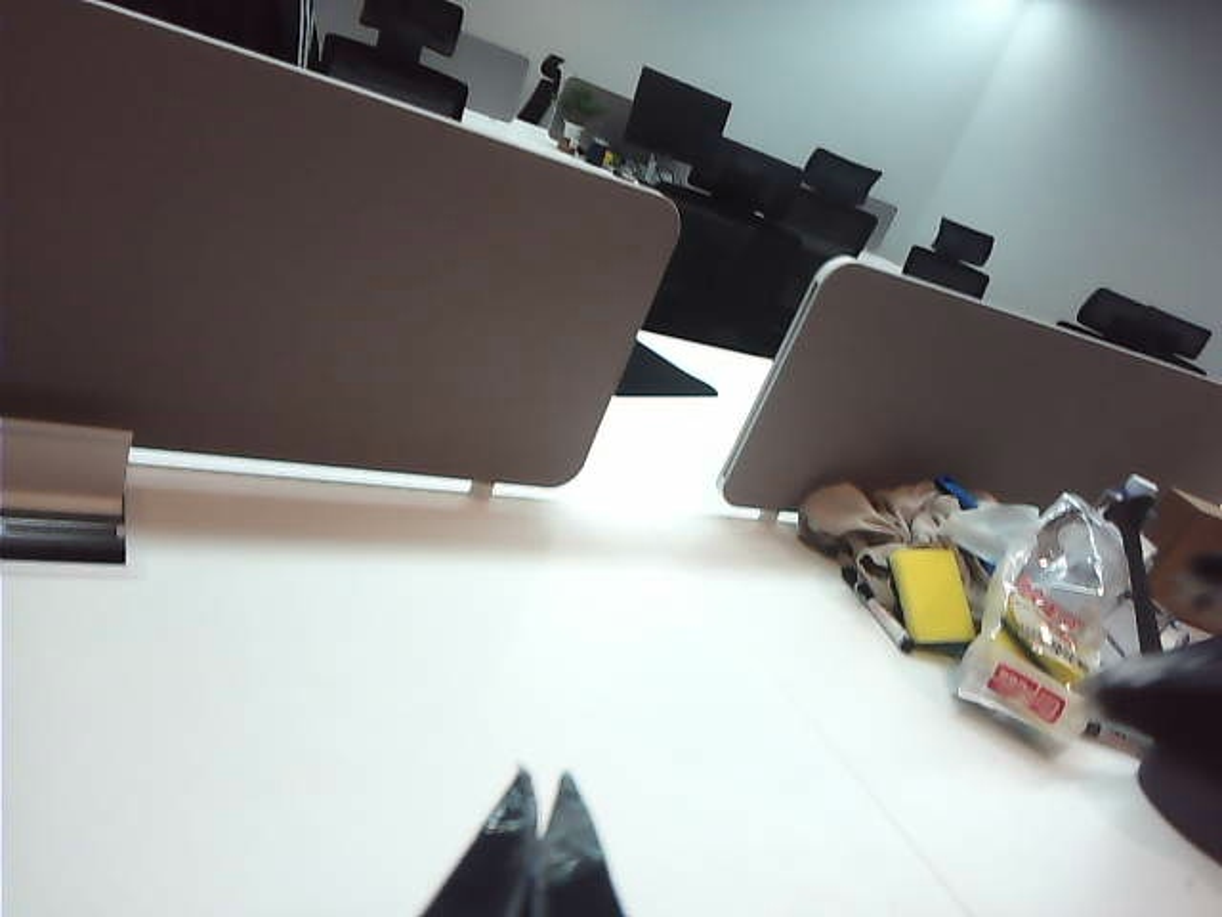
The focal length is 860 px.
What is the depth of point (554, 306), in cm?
79.1
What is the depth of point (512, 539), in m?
0.834
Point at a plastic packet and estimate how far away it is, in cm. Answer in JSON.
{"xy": [1058, 583], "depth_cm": 93.0}
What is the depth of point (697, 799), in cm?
61.4
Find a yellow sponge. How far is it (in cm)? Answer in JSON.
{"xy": [927, 577], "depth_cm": 96.0}
